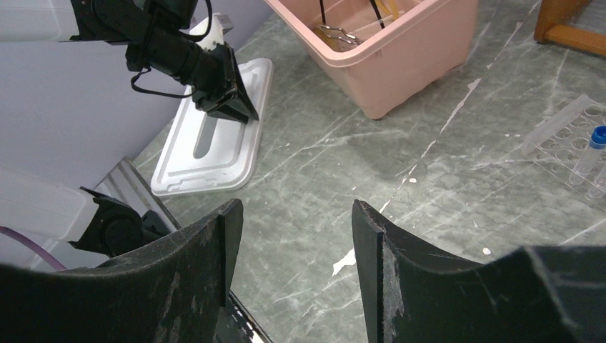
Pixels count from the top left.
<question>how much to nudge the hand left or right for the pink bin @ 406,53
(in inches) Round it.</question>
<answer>Looks like 5 in to the right.</answer>
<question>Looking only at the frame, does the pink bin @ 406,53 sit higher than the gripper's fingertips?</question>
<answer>Yes.</answer>
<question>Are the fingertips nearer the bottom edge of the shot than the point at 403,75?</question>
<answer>Yes.</answer>
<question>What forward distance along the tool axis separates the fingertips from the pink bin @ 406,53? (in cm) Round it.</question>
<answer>25 cm along the approach axis.</answer>
